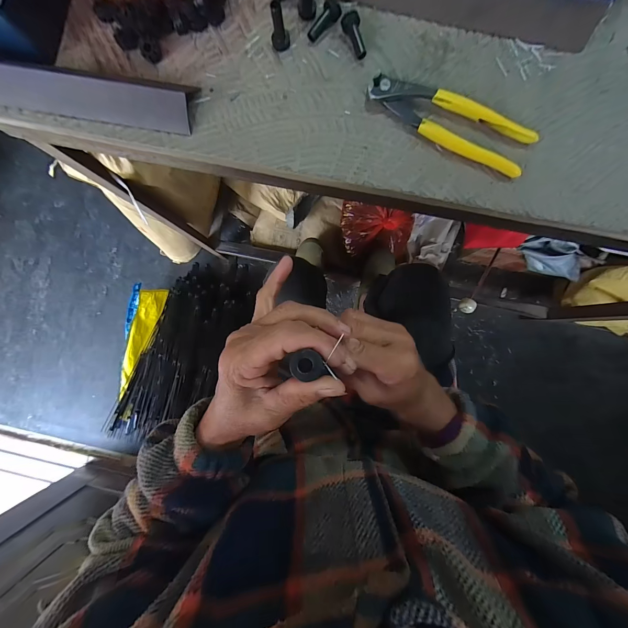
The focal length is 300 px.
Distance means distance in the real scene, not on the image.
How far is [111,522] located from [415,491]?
27.1cm

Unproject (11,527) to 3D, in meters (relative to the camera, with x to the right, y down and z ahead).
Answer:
(-0.862, 0.608, 0.841)

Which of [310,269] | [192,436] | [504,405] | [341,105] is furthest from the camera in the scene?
[504,405]

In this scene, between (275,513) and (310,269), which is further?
(310,269)

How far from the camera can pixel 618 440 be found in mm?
1112

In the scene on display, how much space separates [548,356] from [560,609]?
115.2 centimetres

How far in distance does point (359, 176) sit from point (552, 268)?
0.846 meters

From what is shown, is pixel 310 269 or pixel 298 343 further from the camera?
pixel 310 269

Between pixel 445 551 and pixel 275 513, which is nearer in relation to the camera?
pixel 445 551

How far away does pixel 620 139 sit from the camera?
29.3cm

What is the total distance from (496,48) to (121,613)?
0.574 m

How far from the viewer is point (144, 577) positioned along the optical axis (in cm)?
21.6

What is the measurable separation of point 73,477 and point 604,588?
54.87 inches

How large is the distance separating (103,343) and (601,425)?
6.449 feet

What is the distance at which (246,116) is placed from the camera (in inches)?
11.80

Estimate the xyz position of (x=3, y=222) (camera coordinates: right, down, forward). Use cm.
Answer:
(-125.7, -37.2, 119.7)

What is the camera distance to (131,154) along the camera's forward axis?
1.151ft

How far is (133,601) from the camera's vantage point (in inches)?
8.08

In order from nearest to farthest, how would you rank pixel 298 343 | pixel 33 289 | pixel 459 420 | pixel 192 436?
pixel 298 343
pixel 192 436
pixel 459 420
pixel 33 289

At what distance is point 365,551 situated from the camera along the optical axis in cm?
18.9

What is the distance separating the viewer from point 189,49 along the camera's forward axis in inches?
12.02

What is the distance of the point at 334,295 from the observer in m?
1.096

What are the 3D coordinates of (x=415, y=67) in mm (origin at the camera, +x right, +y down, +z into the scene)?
(102, -249, 299)
